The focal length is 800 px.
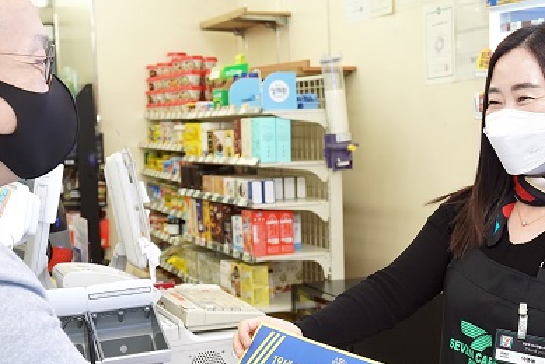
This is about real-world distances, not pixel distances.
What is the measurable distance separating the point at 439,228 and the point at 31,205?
1.25 m

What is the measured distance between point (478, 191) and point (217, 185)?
12.6 ft

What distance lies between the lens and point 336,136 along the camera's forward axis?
5138 mm

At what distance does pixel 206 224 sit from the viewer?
20.0 ft

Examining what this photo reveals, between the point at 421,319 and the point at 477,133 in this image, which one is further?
the point at 477,133

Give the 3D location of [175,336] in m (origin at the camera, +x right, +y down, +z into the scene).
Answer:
(-0.32, 0.51, 2.64)

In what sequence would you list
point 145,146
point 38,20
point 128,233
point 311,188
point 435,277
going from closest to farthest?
point 38,20
point 435,277
point 128,233
point 311,188
point 145,146

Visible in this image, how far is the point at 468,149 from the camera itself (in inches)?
181

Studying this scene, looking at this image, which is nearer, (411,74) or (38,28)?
(38,28)

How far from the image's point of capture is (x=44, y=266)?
10.0 feet

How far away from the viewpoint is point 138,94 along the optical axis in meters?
8.08

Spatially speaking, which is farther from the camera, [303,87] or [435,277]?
[303,87]

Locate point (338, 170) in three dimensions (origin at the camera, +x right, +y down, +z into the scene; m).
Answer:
(0.43, -0.08, 5.22)

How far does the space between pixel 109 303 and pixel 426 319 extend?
140cm

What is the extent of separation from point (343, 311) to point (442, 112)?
9.93 feet

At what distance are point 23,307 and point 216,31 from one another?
740 cm

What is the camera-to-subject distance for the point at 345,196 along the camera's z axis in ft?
19.8

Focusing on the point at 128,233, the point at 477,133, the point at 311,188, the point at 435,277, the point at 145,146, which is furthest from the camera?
the point at 145,146

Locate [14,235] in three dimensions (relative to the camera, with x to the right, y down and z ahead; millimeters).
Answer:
(-750, 157, 2329)

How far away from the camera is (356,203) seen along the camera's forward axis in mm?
5877

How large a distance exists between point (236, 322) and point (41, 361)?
180 centimetres

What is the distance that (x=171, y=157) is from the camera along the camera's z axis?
748 centimetres

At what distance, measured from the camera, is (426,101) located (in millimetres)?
5007
